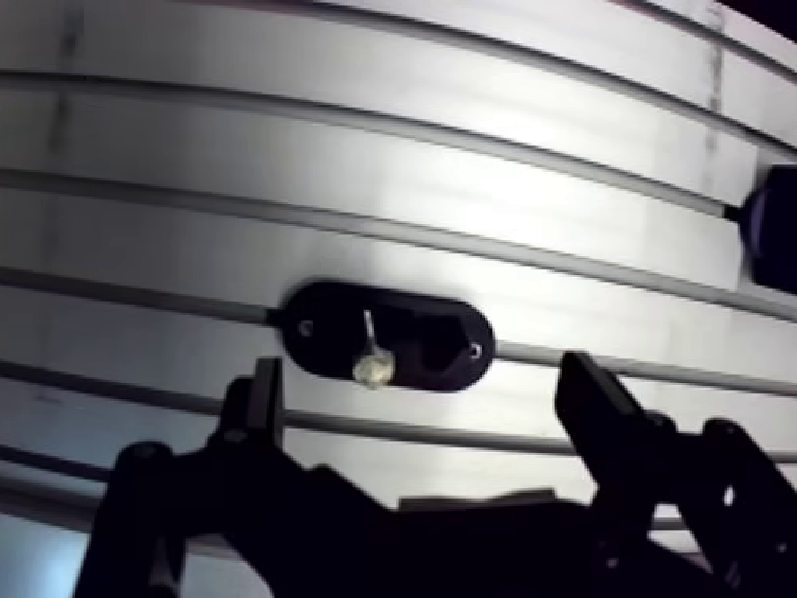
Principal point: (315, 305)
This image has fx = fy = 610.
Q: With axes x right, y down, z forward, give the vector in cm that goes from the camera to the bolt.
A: [2.2, 2.2, 24.7]
